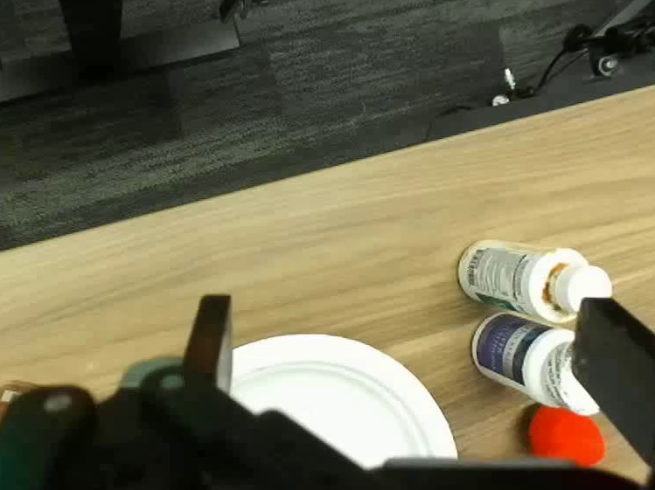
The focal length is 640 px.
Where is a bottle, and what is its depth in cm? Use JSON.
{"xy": [532, 279], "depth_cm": 35.7}
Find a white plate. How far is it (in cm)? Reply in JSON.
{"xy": [322, 377], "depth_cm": 38.9}
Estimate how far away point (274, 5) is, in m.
1.475
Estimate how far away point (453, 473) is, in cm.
9.4
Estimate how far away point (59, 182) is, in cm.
137.6
